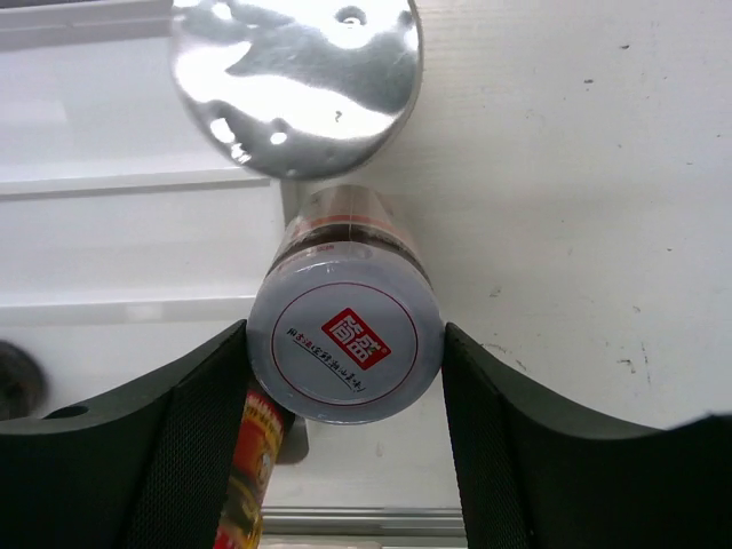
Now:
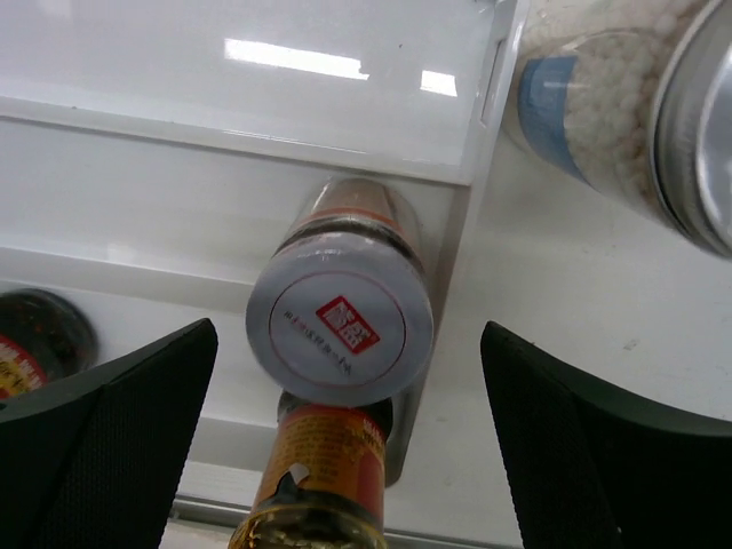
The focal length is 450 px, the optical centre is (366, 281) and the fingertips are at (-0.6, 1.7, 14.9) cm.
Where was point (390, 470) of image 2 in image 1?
[290, 449]
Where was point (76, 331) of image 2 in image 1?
[19, 367]
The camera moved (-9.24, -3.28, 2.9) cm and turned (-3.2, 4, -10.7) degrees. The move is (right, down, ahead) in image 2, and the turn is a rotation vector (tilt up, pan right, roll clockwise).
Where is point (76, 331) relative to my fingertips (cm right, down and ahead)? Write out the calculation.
Match in image 1: (19, 367)
Lens distortion: small
Corrected for the turn = (19, 367) rotated by (3.2, -4, 10.7) degrees = (-40, 273)
Disparity in x = -40 - 76 = -116 px
Pixels from centre = -40 - 366 = -406 px
Depth = (focal length · move right - pixels from centre · move ahead) / disparity = (450 · (-9.24) - (-406) · 2.9) / (-116) = (-4158 - (-1177.4)) / (-116) = -2980.6 / (-116) = 25.7 cm
Right of the camera ≈ -16.8 cm
Down from the camera ≈ 2.9 cm
Offset = (right, down, depth) - fingertips = (-16.8, 2.9, 25.7) - (-0.6, 1.7, 14.9) = (-16.2, 1.2, 10.8) cm
Is that point where the fingertips would close? no
